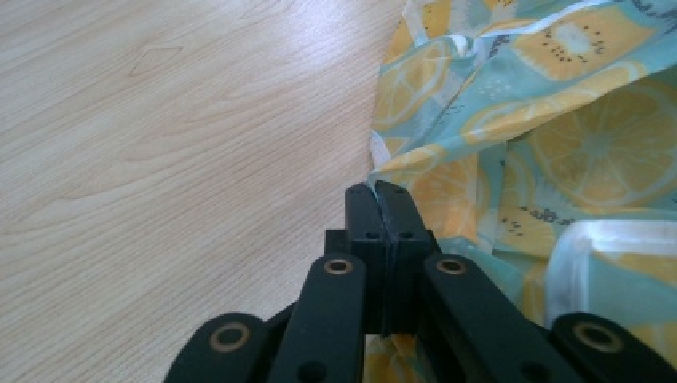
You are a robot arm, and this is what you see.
Looking at this photo, what's the depth of the surface at x=288, y=189 in m? -> 0.147 m
Looking at this photo, what's the depth of the surface at x=82, y=82 in m? -> 0.185 m
Looking at this photo, what's the depth of the surface at x=85, y=27 in m? -> 0.207 m
Looking at this photo, what's the depth of the surface at x=320, y=276 in m? -> 0.070 m
